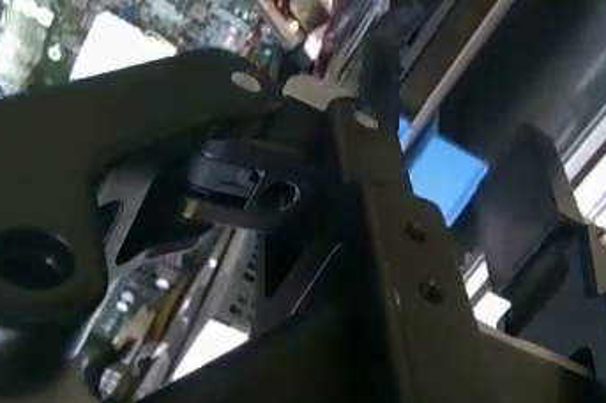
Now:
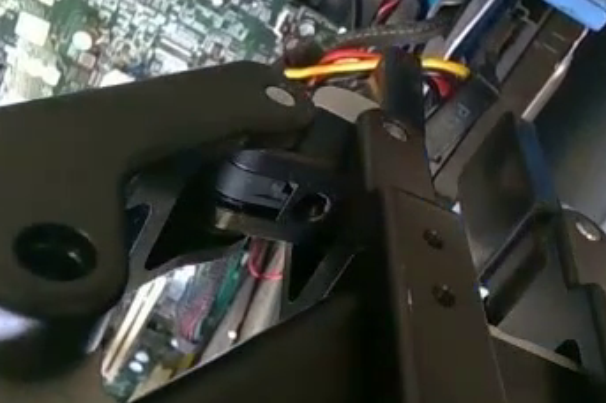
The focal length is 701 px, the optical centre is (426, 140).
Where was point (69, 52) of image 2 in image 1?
out of view
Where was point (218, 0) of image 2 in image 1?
out of view
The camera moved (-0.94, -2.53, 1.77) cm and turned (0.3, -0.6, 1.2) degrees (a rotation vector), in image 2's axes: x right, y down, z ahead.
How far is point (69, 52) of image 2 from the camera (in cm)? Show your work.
Same point in image 1: out of view, so can't triangulate
Depth ≈ 32.3 cm
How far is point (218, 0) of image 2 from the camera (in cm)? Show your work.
Same point in image 1: out of view, so can't triangulate
Depth ≈ 31.0 cm
